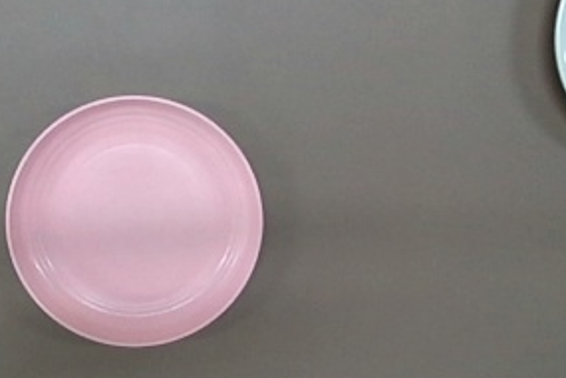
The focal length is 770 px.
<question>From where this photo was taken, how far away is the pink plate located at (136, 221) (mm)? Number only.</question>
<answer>619</answer>
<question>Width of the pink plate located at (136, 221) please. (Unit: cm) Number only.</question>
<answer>19.9</answer>
